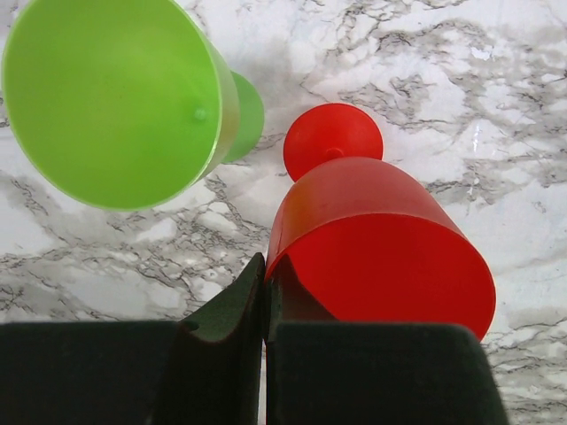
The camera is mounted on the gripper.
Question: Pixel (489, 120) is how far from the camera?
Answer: ~27.7cm.

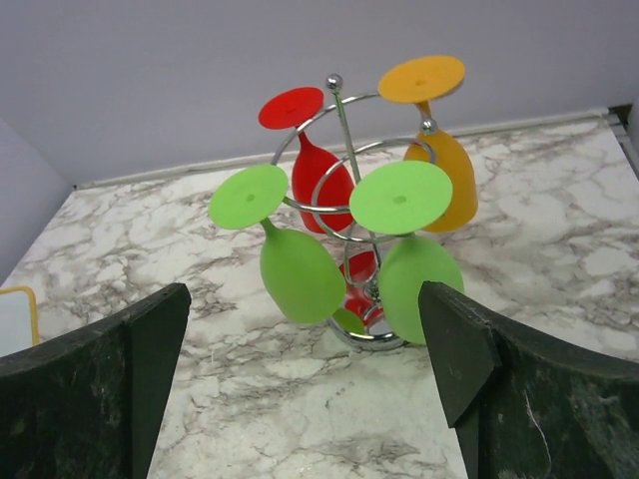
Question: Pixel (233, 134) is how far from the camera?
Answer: ~79.1cm.

